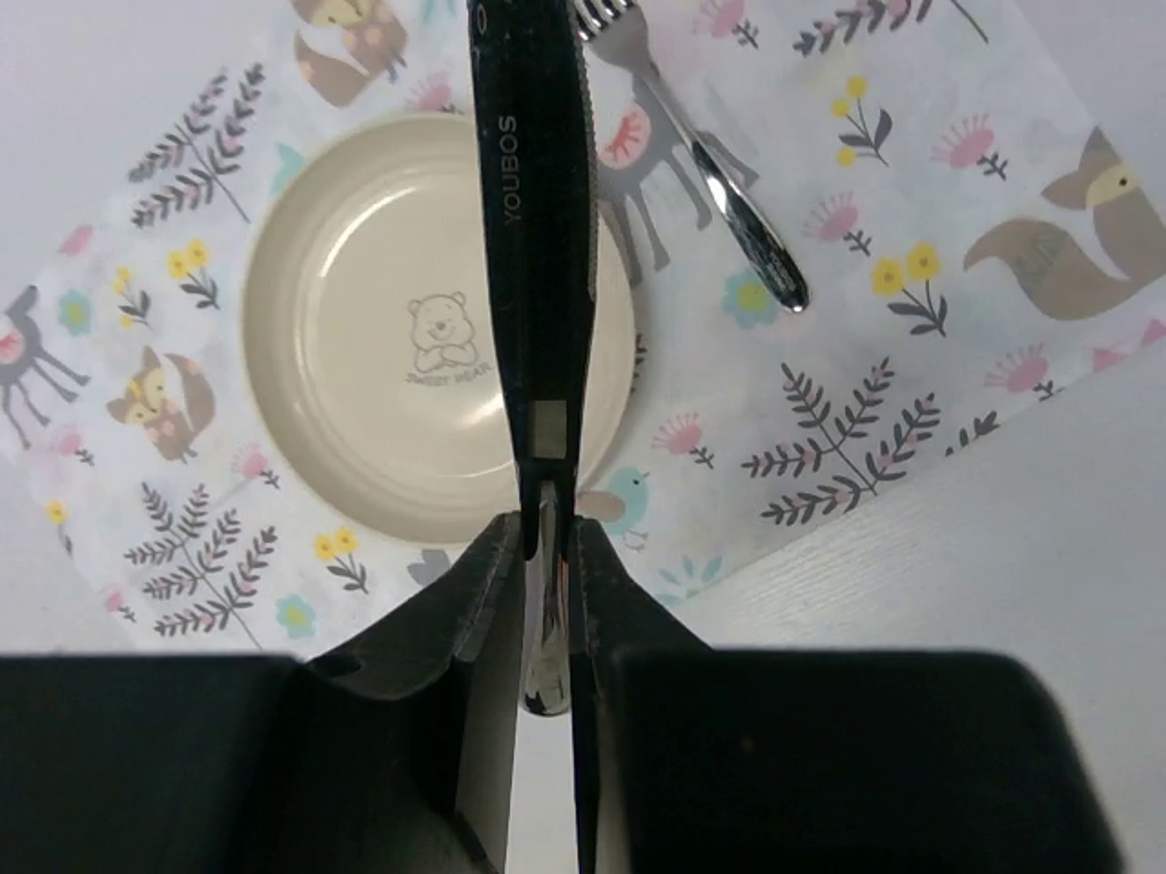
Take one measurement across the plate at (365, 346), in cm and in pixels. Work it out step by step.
Physical size ≈ 19.2 cm
Edge pixels: (346, 138), (393, 536)
Apparent size = sqrt((393 - 346)^2 + (536 - 138)^2) = 401 px
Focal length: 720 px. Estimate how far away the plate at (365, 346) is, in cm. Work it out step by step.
Distance = focal length * physical size / apparent size = 720 * 19.2 / 401 = 34.5 cm
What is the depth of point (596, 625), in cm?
8.7
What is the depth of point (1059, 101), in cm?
27.1
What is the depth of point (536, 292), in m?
0.105
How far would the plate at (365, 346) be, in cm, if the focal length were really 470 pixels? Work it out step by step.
Distance = focal length * physical size / apparent size = 470 * 19.2 / 401 = 22.5 cm
